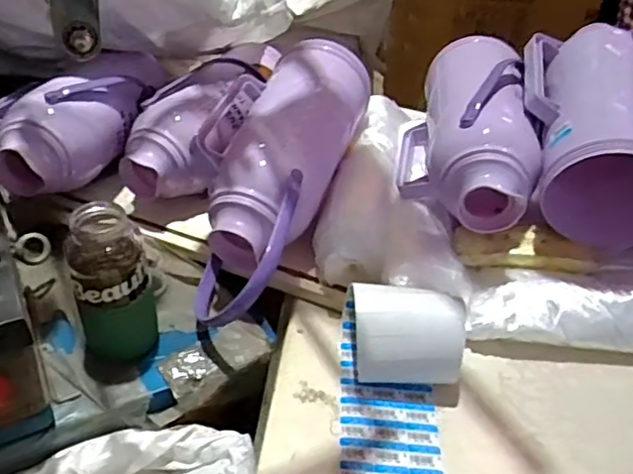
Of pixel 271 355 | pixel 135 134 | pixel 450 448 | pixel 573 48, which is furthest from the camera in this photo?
pixel 573 48

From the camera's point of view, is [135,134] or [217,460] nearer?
[217,460]

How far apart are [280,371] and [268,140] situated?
0.291m

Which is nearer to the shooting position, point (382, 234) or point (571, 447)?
point (571, 447)

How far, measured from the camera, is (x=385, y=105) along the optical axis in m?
1.065

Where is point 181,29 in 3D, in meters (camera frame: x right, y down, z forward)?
(-0.205, -0.314, 0.926)

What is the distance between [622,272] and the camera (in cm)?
90.0

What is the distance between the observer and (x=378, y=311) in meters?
0.673

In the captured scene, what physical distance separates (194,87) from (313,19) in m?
0.738

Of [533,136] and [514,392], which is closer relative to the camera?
[514,392]

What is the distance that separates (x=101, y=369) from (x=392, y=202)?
17.66 inches

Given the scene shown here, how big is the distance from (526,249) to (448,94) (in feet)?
0.846

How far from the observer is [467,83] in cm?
87.9

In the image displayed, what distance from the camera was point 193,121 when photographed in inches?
35.79

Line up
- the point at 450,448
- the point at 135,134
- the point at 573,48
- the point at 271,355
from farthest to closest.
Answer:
1. the point at 573,48
2. the point at 135,134
3. the point at 271,355
4. the point at 450,448

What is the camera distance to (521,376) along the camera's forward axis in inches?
30.45

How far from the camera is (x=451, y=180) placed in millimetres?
806

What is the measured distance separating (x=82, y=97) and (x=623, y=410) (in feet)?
2.734

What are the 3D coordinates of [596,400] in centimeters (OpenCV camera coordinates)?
(35.3, 20.7, 78.6)

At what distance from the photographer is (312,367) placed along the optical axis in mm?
734

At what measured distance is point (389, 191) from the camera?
891 millimetres

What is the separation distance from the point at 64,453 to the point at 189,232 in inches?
13.88

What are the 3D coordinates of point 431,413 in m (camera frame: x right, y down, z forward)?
(0.129, 0.199, 0.696)
